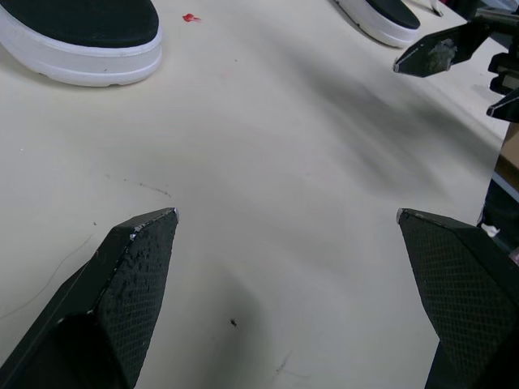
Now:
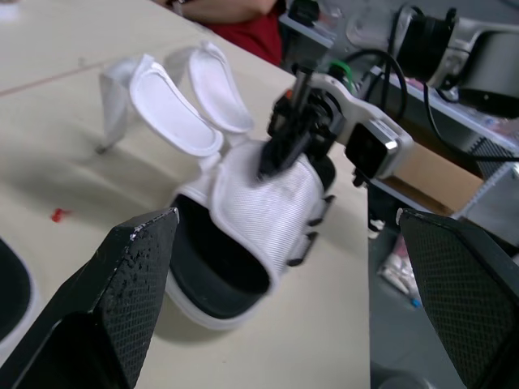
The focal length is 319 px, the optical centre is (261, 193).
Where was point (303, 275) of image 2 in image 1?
[410, 161]
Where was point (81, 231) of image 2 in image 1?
[204, 37]
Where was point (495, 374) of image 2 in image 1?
on the gripper
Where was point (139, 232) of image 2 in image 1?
on the gripper
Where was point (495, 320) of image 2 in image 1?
on the gripper
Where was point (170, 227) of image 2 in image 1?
on the gripper
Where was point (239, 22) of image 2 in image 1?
out of view
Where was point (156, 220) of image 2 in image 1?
on the gripper
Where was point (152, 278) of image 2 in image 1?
on the gripper
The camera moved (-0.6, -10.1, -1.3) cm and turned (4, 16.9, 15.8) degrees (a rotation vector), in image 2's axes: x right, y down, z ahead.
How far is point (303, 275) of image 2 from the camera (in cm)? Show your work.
Match in image 1: (410, 161)
Lens distortion: small
Without the rotation = (410, 161) rotated by (-4, -16.9, -15.8) degrees = (297, 161)
Shift in y = 161 - 275 = -114 px
Pixels from centre = 161 - 193 = -32 px
Depth = (focal length * move down - pixels from centre * move ahead) / shift = (319 * (-10.1) - (-32) * (-1.3)) / (-114) = (-3221.9 - 41.6) / (-114) = -3263.5 / (-114) = 28.6 cm
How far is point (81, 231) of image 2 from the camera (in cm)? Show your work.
Match in image 1: (204, 37)
Lens distortion: small
Without the rotation = (204, 37) rotated by (-4, -16.9, -15.8) degrees = (60, 83)
Shift in y = 83 - 231 = -148 px
Pixels from centre = 83 - 193 = -110 px
Depth = (focal length * move down - pixels from centre * move ahead) / shift = (319 * (-10.1) - (-110) * (-1.3)) / (-148) = (-3221.9 - 143) / (-148) = -3364.9 / (-148) = 22.7 cm
